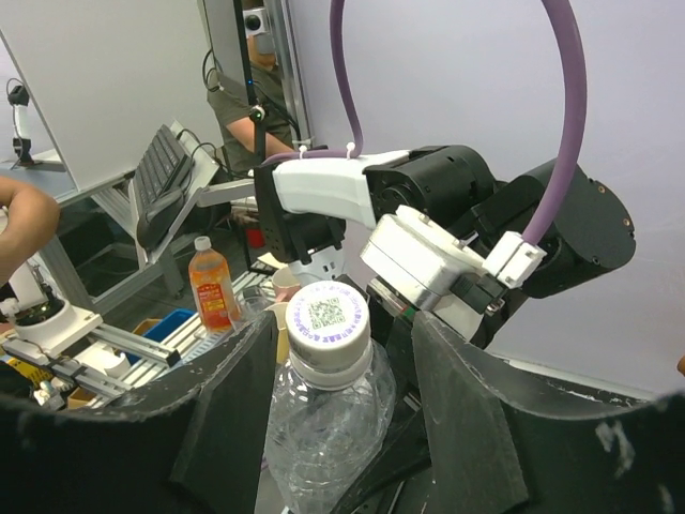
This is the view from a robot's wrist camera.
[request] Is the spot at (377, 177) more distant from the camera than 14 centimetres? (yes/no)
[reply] yes
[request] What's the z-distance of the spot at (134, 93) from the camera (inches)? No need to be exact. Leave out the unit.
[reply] 84
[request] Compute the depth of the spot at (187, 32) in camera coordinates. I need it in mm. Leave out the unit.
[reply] 2309
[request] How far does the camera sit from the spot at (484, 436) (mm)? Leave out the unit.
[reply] 71
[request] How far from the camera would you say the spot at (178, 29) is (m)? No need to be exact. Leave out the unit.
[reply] 2.26
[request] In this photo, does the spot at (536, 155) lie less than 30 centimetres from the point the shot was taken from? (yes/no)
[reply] no
